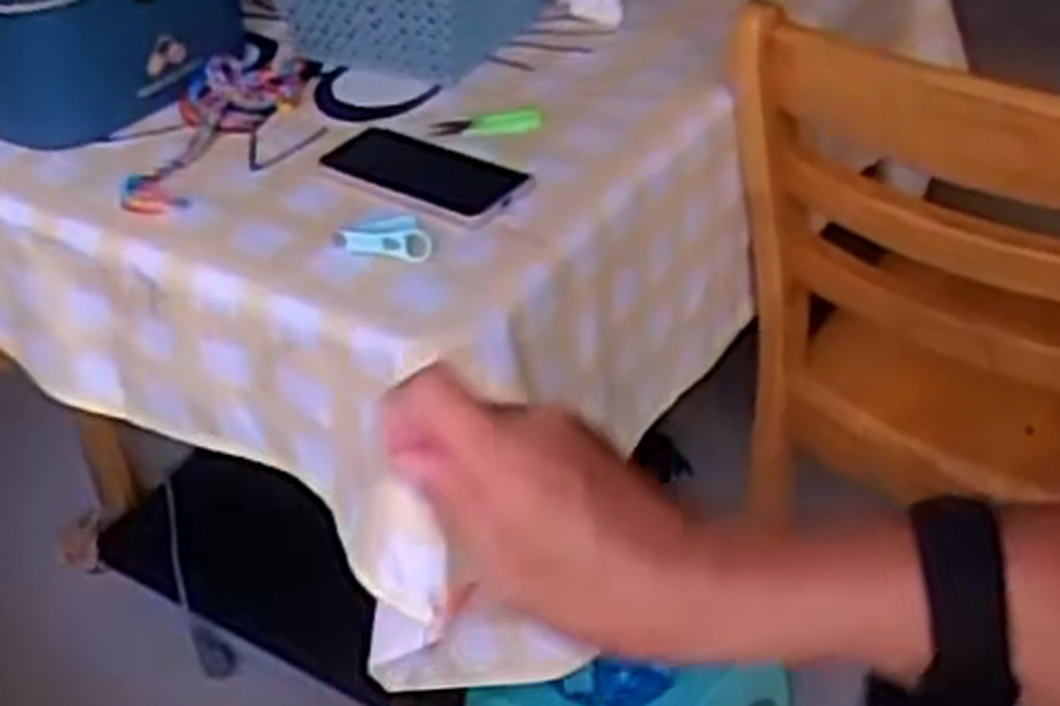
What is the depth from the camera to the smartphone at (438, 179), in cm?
114.0
